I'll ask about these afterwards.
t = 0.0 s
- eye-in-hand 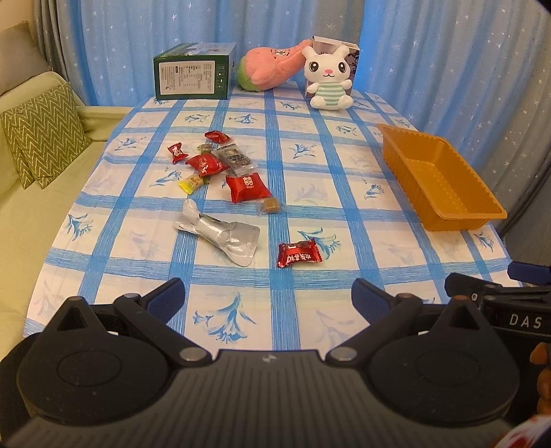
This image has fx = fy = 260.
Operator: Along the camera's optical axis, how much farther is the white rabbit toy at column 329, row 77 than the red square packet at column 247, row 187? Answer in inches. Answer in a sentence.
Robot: From the camera, the white rabbit toy at column 329, row 77 is more distant than the red square packet at column 247, row 187 by 8.6 inches.
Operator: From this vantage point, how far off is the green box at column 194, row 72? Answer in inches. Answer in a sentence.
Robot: Seen from the camera, the green box at column 194, row 72 lies at a depth of 22.5 inches.
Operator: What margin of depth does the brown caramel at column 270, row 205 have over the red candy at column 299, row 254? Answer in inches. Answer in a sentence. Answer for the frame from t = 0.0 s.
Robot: Behind the red candy at column 299, row 254, at a greater camera distance, sits the brown caramel at column 270, row 205, by 2.1 inches.
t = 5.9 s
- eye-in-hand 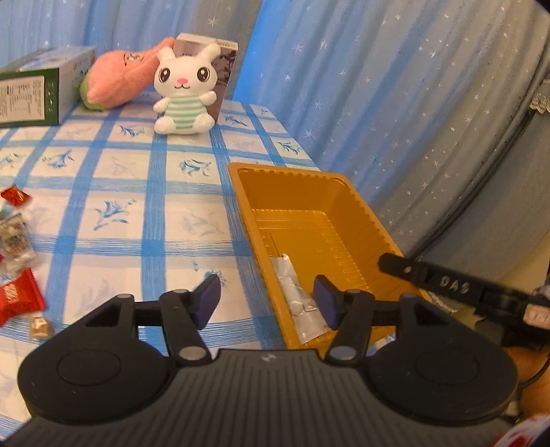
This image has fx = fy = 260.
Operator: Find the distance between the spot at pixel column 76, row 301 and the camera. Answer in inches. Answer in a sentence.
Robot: The spot at pixel column 76, row 301 sits 7.9 inches from the camera.
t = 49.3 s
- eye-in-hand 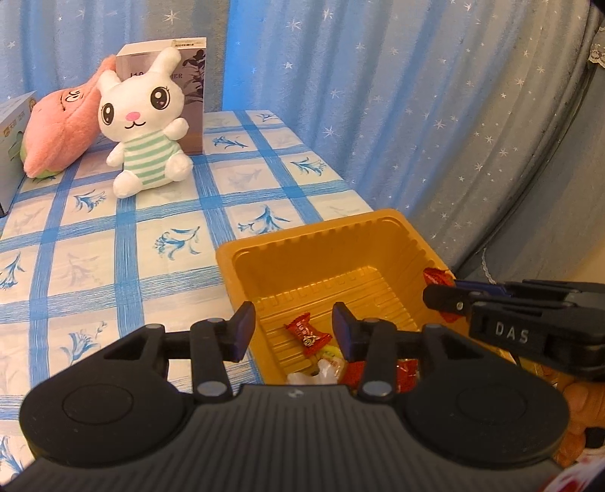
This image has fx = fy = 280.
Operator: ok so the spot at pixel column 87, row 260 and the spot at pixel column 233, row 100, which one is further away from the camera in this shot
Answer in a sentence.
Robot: In terms of distance to the camera, between the spot at pixel column 87, row 260 and the spot at pixel column 233, row 100 the larger belongs to the spot at pixel column 233, row 100.
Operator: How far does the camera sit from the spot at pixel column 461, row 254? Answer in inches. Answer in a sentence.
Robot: Measured from the camera, the spot at pixel column 461, row 254 is 44.6 inches away.
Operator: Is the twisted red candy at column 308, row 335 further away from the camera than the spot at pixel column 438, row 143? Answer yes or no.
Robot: no
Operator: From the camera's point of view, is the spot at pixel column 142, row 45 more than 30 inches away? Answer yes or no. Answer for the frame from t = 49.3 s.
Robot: no
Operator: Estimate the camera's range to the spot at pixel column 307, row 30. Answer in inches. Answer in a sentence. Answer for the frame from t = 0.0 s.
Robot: The z-distance from the camera to the spot at pixel column 307, row 30 is 29.1 inches.
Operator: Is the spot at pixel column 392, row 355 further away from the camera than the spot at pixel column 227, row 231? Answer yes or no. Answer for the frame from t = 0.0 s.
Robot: no
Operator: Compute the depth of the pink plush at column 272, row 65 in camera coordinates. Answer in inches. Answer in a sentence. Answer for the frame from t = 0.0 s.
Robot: Measured from the camera, the pink plush at column 272, row 65 is 24.7 inches away.
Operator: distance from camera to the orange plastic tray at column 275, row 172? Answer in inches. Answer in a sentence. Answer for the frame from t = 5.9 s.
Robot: The distance from the camera to the orange plastic tray at column 275, row 172 is 14.7 inches.
